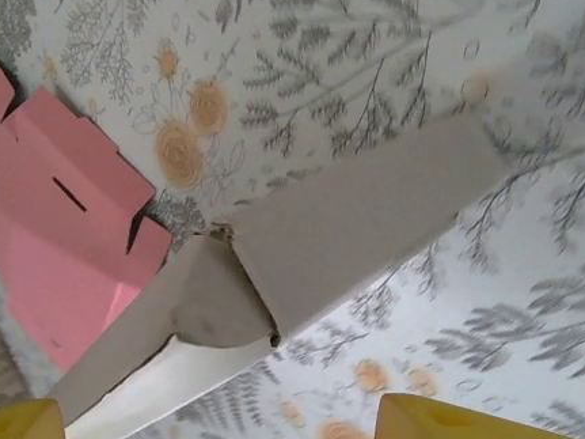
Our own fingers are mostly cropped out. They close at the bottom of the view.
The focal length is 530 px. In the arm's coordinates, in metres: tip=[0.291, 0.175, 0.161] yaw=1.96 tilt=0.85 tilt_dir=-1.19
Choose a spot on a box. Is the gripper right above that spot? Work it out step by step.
Box: pixel (319, 249)
Spot straight below the gripper: (535, 198)
Offset right in the picture ≈ -0.011 m
Offset up in the picture ≈ 0.016 m (measured parallel to the ground, though from here the point appears below the landing spot)
Picture right, in the arm's axes = (cos(yaw), sin(yaw)) = (cos(1.96), sin(1.96)) = (-0.379, 0.925)
Picture up, in the arm's axes = (-sin(yaw), cos(yaw)) = (-0.925, -0.379)
Move = offset right * picture right + offset up * picture up = -0.011 * (-0.379, 0.925) + 0.016 * (-0.925, -0.379) = (-0.011, -0.016) m
Goal = tip + move = (0.291, 0.175) + (-0.011, -0.016) = (0.280, 0.159) m
Distance to move = sqrt((-0.011)^2 + (-0.016)^2) = 0.019 m
Lined up (within 0.02 m)? 0.019 < 0.02, so yes
